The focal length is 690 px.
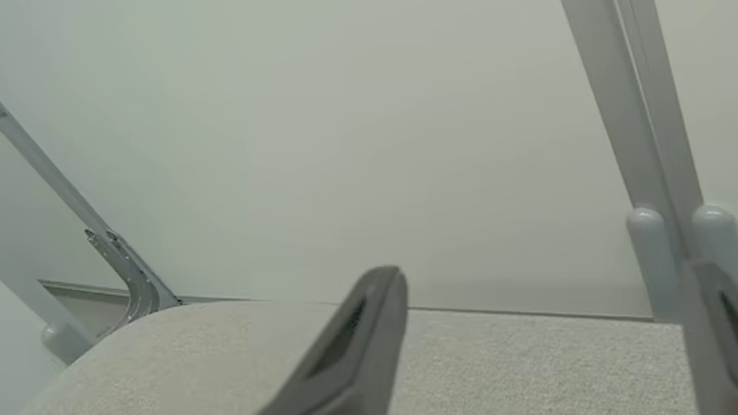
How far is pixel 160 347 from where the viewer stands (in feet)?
1.978

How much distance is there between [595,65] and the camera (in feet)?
1.829

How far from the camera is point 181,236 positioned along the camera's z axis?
1208mm

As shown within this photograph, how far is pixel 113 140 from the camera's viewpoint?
1117 mm

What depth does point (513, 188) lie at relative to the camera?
2.311 ft

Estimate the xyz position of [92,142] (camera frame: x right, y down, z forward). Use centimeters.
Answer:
(-41.2, -9.8, 116.3)

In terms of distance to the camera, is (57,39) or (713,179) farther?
(57,39)

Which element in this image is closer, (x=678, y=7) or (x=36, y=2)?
(x=678, y=7)

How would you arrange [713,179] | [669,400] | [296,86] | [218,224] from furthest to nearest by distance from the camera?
[218,224] > [296,86] > [713,179] > [669,400]

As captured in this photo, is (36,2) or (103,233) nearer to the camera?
(36,2)

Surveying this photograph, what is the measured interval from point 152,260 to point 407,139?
0.751 meters

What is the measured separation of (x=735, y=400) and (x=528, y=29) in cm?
53.8

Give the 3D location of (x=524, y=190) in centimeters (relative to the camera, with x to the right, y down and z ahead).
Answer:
(16.1, -1.7, 69.7)

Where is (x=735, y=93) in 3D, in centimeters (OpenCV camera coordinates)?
(28.4, -9.0, 49.4)

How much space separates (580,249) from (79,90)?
0.755m

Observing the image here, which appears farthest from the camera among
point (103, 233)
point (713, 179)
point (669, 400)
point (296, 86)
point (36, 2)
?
point (103, 233)

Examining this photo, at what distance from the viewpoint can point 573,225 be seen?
27.19 inches

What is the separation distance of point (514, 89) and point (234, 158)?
18.24 inches

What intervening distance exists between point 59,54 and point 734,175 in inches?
35.19

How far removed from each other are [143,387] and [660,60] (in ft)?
1.543

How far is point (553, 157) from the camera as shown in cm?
64.5

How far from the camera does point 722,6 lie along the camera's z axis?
46.1 cm

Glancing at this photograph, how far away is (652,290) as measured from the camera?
2.180ft
